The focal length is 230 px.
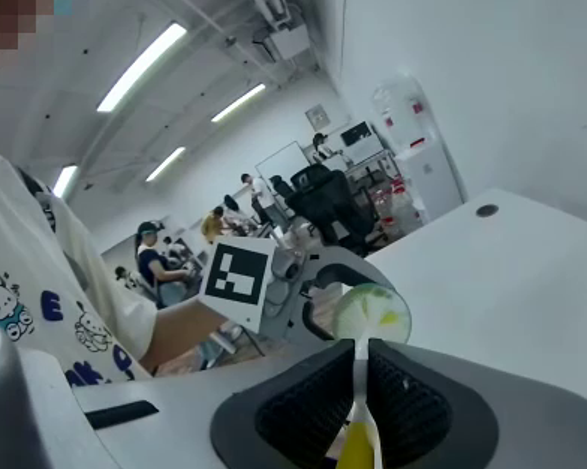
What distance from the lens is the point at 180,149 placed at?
473.0 cm

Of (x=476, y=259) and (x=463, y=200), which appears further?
(x=463, y=200)

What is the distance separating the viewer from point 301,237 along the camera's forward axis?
4263 millimetres

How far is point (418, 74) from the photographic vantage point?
99.0cm

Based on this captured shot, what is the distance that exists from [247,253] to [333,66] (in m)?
4.009

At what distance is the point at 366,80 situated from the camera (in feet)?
6.534

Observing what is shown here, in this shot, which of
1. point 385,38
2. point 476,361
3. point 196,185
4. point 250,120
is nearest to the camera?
point 476,361

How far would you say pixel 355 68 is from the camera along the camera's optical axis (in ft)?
6.857

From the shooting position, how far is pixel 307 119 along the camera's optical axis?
15.520 feet

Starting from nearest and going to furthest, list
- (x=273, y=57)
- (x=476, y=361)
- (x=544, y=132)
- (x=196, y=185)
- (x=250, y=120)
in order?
1. (x=476, y=361)
2. (x=544, y=132)
3. (x=273, y=57)
4. (x=250, y=120)
5. (x=196, y=185)

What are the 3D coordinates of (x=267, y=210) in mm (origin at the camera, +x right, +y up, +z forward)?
(-570, 512, 4992)

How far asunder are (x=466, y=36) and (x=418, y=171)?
33.45 inches

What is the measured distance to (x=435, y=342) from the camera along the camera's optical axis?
0.325 meters

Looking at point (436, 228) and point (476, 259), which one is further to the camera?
point (436, 228)

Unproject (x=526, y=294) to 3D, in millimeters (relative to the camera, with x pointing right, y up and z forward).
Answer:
(387, -111, 250)

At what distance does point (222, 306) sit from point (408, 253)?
0.534 meters

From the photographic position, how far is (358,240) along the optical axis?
5.805 ft

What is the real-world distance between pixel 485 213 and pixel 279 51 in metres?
3.619

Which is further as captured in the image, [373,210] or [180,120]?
[180,120]

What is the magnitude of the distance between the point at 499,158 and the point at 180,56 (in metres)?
3.816

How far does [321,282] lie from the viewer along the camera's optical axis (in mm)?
266

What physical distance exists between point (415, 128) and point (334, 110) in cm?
394.3

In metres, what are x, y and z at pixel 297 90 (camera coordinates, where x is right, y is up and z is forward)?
(-0.057, 3.129, 4.545)
